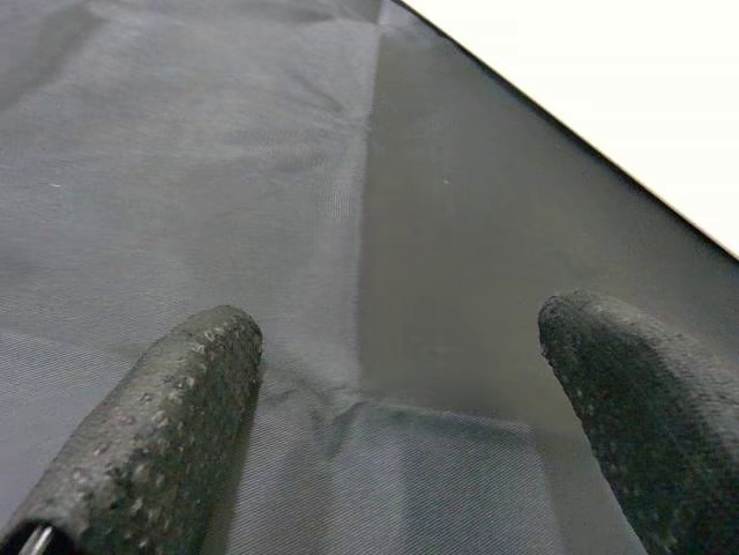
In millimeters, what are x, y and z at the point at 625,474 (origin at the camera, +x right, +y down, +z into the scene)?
(39, 31, 72)

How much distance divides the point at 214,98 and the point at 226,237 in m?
0.079

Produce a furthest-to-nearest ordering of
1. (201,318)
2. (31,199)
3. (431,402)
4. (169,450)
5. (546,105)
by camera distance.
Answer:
(546,105) → (31,199) → (431,402) → (201,318) → (169,450)

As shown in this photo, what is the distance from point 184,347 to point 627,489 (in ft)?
0.238

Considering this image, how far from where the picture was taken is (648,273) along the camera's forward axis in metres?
0.168

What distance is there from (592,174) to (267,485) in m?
0.176

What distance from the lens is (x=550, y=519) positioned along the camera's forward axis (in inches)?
3.97

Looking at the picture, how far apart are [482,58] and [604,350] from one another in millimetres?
227

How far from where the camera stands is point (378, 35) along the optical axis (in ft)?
0.839

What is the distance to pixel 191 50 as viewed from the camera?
21.4cm

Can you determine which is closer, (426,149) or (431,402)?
(431,402)

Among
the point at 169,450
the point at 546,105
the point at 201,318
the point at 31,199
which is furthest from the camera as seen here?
the point at 546,105

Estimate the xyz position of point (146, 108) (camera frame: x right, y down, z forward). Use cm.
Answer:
(-8.8, -6.5, 18.2)

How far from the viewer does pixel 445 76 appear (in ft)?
0.784

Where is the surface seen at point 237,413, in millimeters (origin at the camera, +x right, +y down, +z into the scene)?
(-25, 25, 85)

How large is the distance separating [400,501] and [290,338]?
48 mm

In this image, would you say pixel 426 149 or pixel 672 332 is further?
pixel 426 149

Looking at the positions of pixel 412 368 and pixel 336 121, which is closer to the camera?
pixel 412 368

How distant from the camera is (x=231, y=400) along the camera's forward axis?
3.23 inches

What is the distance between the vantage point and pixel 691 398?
6.3 cm

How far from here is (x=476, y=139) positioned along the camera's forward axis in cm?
20.9

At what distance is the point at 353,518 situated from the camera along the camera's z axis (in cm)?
9.6

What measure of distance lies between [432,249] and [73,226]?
0.361 ft
